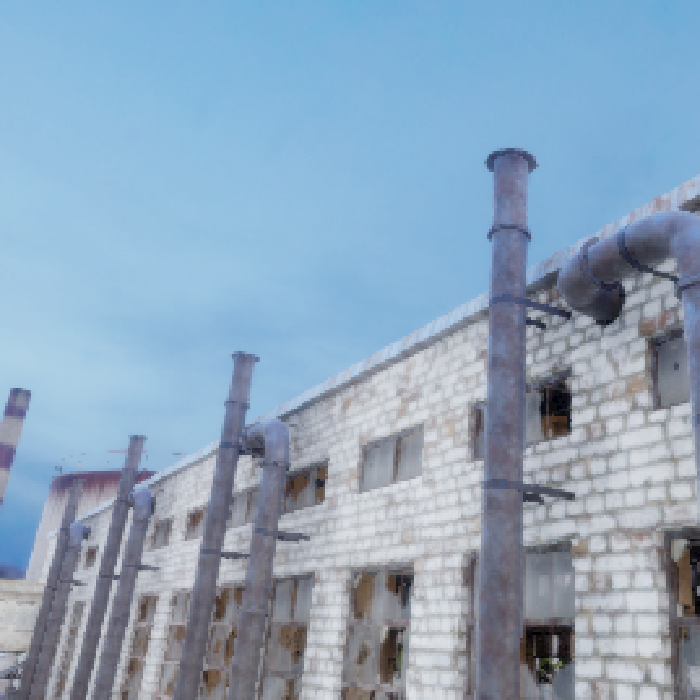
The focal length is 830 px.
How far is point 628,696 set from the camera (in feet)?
34.5

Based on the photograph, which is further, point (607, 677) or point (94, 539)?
point (94, 539)

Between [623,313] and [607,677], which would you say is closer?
[607,677]

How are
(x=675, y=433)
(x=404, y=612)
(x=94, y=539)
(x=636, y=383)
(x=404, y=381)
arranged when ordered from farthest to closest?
1. (x=404, y=612)
2. (x=94, y=539)
3. (x=404, y=381)
4. (x=636, y=383)
5. (x=675, y=433)

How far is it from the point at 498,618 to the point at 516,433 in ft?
7.96

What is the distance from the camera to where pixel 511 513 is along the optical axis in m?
11.7

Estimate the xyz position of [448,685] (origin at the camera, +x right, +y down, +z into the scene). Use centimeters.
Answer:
(167, 518, 1409)

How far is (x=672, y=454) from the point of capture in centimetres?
1052

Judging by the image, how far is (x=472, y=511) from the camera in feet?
47.6

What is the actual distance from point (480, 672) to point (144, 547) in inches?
1028

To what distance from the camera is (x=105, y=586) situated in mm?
35318

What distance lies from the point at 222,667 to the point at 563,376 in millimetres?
15199

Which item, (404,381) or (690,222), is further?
(404,381)

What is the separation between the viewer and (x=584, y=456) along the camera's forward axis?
12.1m

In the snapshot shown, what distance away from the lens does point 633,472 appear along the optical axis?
437 inches

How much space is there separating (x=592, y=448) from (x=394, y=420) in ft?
21.2

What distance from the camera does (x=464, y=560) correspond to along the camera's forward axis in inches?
571

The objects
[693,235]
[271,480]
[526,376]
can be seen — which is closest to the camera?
[693,235]

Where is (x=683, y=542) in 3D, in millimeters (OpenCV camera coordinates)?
(4499, 2508, 11226)

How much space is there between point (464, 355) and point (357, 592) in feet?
20.6

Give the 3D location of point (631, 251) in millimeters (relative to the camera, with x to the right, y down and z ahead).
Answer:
(3594, -1276, 10177)

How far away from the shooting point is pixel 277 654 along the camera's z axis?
2252cm

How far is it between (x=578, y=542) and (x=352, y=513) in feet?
24.8
